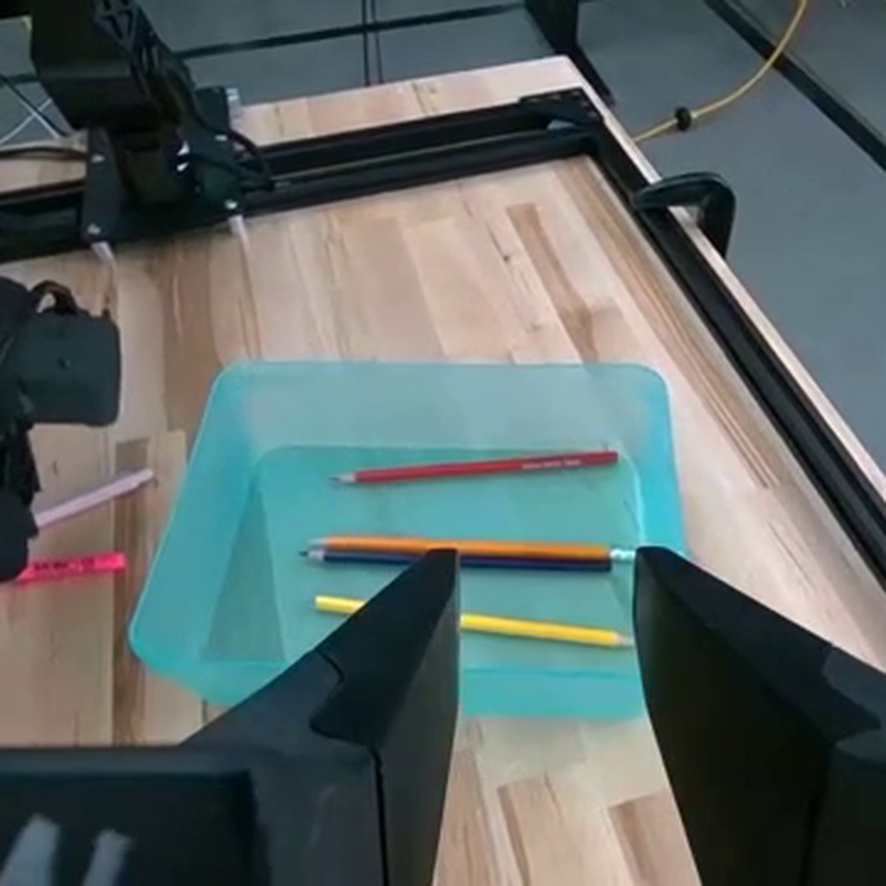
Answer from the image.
(1) What's the image-vertical offset of the yellow stick @ column 582, row 636 from the gripper's line in the wrist camera? Report lengths in centimeters.
Solution: Down 18.5 cm.
(2) Give the depth of the yellow stick @ column 582, row 636 relative to the camera. Report lengths in centimeters.
Solution: Approx. 41.9 cm.
(3) Is the yellow stick @ column 582, row 636 left or right of the robot hand?
Solution: Right.
